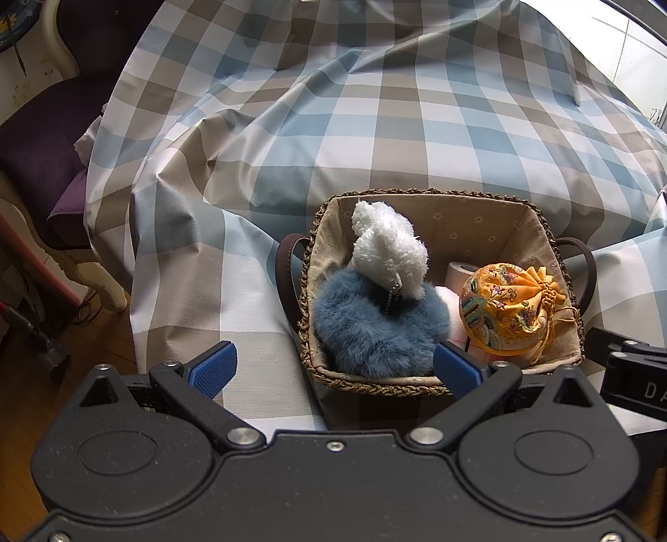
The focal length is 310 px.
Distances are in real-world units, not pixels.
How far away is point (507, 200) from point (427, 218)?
0.09 m

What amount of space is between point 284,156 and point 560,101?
585mm

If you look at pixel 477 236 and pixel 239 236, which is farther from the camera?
pixel 477 236

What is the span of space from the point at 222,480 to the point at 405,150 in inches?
13.99

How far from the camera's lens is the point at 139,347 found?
0.19m

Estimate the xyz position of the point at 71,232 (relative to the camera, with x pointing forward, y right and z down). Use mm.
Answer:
(386, -453, -68)

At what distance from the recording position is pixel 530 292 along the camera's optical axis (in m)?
0.21

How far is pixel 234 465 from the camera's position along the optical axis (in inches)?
1.90

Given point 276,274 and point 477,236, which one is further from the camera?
point 477,236

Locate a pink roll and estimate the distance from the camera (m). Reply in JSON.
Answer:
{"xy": [458, 271], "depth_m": 0.288}

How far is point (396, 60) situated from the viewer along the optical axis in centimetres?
48.5

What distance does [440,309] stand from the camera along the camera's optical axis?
0.23m

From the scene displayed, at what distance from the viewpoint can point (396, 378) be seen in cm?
19.5

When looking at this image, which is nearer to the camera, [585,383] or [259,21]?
[585,383]

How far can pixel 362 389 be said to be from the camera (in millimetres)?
192

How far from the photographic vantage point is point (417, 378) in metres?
0.19

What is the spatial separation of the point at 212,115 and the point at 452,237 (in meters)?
0.33

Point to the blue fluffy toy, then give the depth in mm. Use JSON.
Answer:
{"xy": [377, 328], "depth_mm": 205}

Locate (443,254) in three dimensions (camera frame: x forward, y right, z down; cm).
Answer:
(33.2, 11.9, -1.9)
